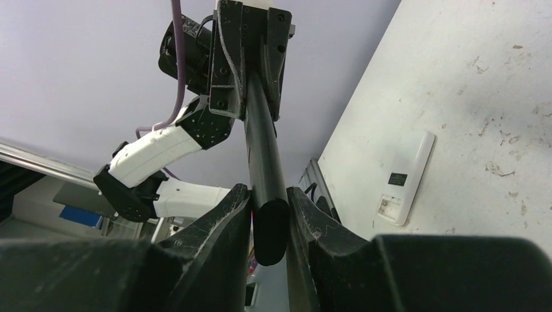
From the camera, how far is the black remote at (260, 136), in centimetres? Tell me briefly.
15.0 cm, roughly.
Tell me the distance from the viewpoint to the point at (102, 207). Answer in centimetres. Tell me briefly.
Its depth is about 81.6 cm.
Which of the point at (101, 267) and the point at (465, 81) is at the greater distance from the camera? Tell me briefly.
My answer is the point at (465, 81).
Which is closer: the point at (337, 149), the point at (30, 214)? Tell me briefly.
Should be the point at (337, 149).
